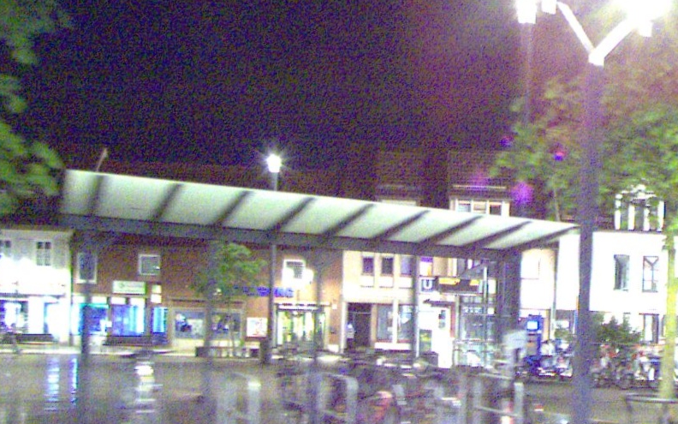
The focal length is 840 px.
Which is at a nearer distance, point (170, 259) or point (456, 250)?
point (456, 250)

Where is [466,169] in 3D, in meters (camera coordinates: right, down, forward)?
(7.41, -2.37, 48.91)

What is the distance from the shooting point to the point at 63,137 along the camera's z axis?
55459mm

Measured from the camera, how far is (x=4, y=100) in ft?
32.7

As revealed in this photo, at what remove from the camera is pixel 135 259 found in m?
49.8

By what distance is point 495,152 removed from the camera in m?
11.9

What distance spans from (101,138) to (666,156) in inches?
1919

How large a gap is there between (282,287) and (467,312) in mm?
16950

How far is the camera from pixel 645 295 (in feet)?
152

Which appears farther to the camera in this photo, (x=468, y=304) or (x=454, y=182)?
(x=454, y=182)

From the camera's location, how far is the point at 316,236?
9.78 m

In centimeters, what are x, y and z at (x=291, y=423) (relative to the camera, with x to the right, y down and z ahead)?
(-60, 261, 1086)

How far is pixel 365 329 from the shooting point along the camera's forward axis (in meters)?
50.8

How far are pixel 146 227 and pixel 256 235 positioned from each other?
114 cm

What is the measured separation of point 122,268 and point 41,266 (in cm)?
442

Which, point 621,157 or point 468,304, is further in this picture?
point 468,304

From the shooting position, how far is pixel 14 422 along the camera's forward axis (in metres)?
10.9

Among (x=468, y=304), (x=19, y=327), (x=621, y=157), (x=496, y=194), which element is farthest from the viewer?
(x=496, y=194)

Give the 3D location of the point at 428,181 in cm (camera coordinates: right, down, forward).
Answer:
(551, -179, 5156)

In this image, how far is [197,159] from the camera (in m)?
54.4

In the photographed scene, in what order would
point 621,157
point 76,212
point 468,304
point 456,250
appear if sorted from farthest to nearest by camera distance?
1. point 468,304
2. point 621,157
3. point 456,250
4. point 76,212

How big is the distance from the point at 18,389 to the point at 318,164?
3883 centimetres

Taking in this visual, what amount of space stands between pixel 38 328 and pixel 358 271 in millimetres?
16888
